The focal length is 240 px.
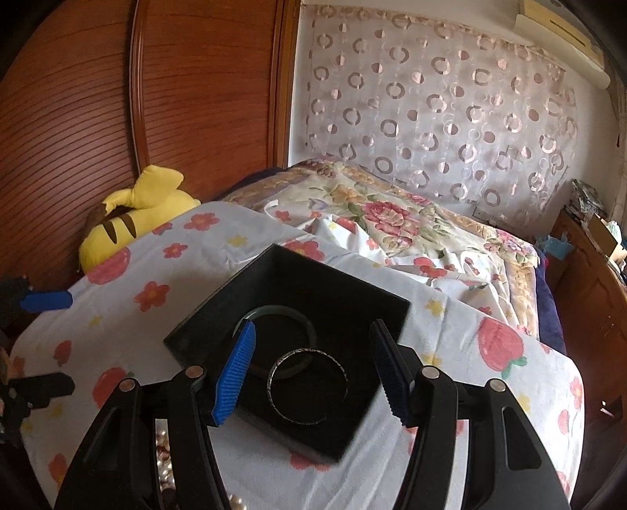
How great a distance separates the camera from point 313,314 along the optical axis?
21.4 centimetres

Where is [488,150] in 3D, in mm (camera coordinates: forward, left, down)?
(1279, -1295, -838)

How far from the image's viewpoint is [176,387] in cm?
6.4

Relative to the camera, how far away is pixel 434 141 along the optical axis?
1.477 m

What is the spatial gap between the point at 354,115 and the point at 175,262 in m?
1.919

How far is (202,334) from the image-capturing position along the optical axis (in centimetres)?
15.9

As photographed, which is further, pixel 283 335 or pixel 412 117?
pixel 412 117

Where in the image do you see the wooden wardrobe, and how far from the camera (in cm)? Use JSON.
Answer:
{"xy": [157, 98], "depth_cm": 51.8}

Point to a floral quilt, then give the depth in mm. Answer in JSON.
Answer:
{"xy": [392, 220], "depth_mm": 939}

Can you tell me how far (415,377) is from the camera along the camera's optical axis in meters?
0.071

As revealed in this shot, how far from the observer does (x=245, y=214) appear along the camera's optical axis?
1.186 ft

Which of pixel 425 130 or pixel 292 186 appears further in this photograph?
pixel 425 130

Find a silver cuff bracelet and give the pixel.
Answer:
(308, 387)

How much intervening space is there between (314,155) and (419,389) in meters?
2.239

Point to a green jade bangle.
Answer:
[304, 318]

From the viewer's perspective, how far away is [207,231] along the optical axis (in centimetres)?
32.2

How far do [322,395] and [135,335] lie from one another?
186 millimetres

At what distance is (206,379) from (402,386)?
0.067 m

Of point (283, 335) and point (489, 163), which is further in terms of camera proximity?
point (489, 163)

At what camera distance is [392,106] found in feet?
4.859

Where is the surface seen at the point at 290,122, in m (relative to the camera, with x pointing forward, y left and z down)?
(1.963, 0.201, -1.314)

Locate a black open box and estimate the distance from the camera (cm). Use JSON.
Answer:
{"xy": [220, 320], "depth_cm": 17.5}
